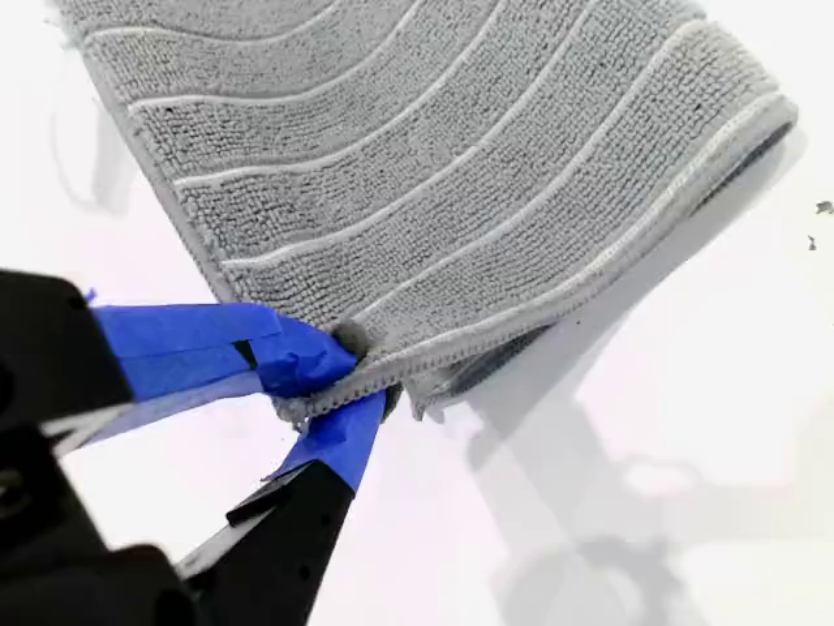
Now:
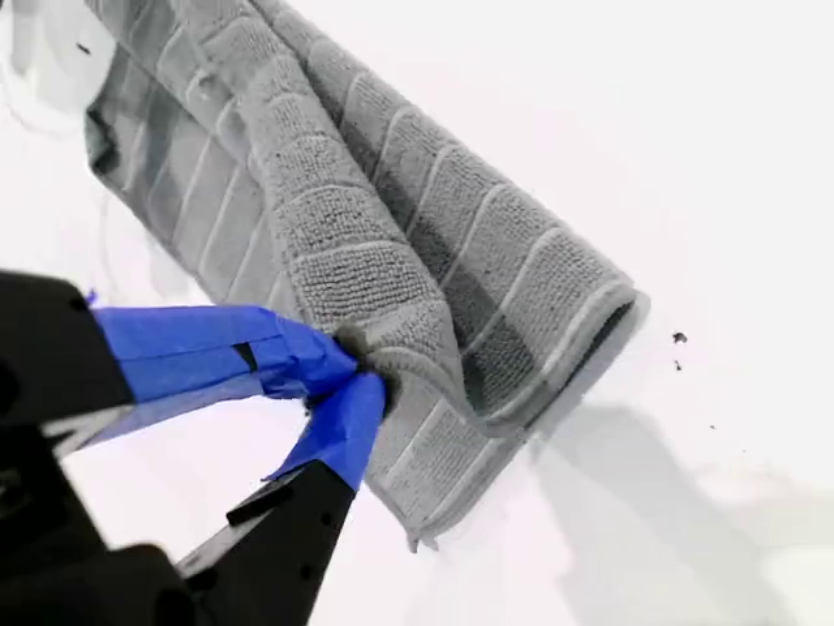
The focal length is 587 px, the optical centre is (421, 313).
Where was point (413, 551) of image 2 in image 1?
[420, 419]
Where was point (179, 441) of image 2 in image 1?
[150, 278]
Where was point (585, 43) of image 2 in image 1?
out of view
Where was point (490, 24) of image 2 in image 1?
out of view
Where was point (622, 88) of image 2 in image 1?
out of view
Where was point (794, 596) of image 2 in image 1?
out of view
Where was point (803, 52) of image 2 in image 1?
out of view
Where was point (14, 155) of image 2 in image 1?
out of view
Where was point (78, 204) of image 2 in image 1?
out of view
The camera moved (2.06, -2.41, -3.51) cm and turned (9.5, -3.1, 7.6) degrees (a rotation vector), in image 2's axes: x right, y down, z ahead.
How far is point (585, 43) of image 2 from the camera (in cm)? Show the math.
In image 1: out of view, so can't triangulate
Depth by eye ≈ 18.8 cm
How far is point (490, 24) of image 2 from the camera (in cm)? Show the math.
In image 1: out of view, so can't triangulate
Depth by eye ≈ 20.7 cm
